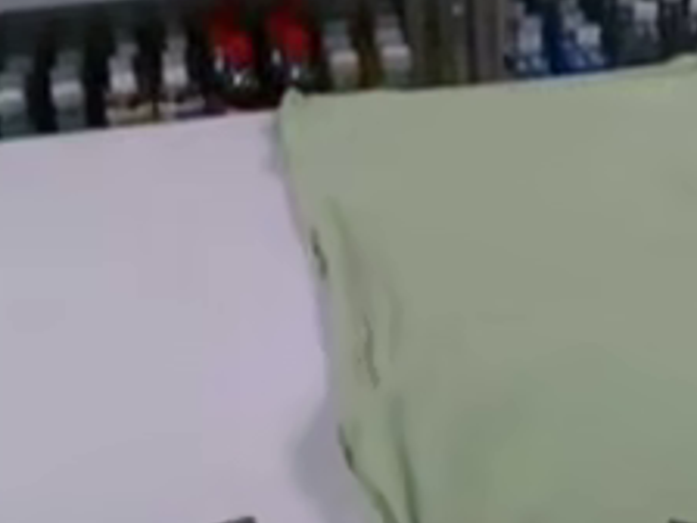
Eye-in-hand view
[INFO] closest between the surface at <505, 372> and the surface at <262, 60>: surface at <505, 372>
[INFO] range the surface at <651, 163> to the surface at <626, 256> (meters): 0.10
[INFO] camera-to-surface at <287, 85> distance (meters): 1.36
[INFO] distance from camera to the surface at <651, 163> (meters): 0.56
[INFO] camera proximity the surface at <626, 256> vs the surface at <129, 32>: surface at <626, 256>
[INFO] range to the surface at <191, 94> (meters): 1.35
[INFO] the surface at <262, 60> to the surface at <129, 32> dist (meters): 0.24
